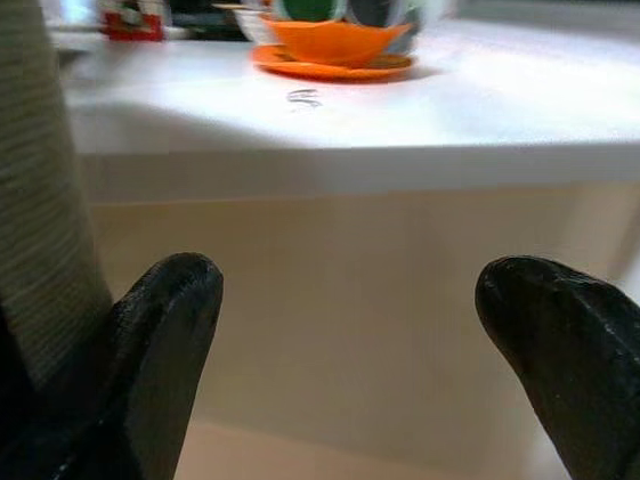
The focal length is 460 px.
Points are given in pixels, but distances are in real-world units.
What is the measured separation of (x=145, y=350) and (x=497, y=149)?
0.268 metres

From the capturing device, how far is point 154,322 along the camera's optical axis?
0.068 meters

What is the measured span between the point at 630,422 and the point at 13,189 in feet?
0.289

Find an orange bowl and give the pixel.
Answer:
(332, 39)

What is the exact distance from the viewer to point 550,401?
3.12 inches

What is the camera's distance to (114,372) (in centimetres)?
6.1

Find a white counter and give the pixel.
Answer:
[406,97]

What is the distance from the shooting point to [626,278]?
0.390 metres

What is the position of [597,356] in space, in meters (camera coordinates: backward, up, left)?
(-0.066, -0.017, -0.039)

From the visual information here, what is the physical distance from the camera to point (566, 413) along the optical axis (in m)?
0.075

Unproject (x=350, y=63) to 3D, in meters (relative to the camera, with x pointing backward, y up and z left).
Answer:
(-0.485, 0.186, -0.032)

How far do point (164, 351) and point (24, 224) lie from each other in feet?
0.087

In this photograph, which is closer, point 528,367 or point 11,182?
point 11,182

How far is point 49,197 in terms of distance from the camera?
0.067m

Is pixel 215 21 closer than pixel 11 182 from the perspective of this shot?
No

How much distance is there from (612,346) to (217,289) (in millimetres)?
72

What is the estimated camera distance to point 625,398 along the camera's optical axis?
0.061 m

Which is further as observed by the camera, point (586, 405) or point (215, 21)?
point (215, 21)

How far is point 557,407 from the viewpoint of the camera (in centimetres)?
7.8
